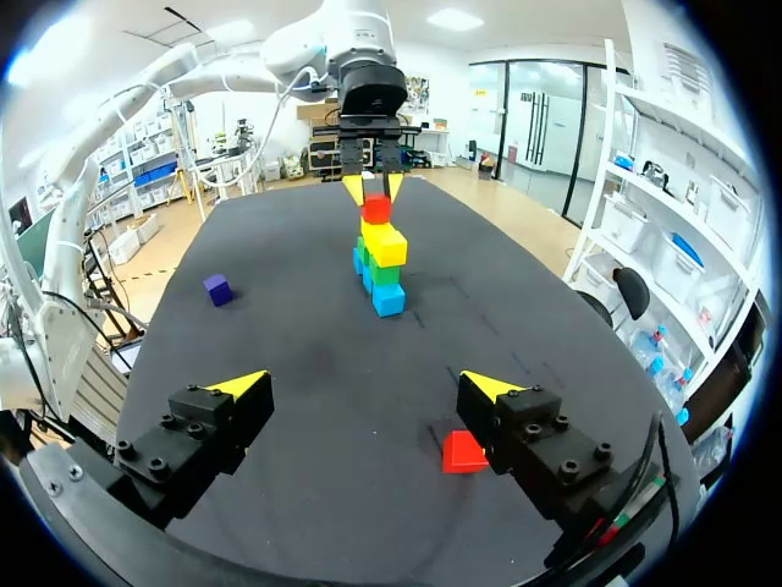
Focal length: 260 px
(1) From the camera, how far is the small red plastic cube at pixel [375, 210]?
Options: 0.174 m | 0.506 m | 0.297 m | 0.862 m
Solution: 0.297 m
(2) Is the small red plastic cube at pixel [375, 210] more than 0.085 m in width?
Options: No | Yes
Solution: No
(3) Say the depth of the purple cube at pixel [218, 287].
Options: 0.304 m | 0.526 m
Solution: 0.304 m
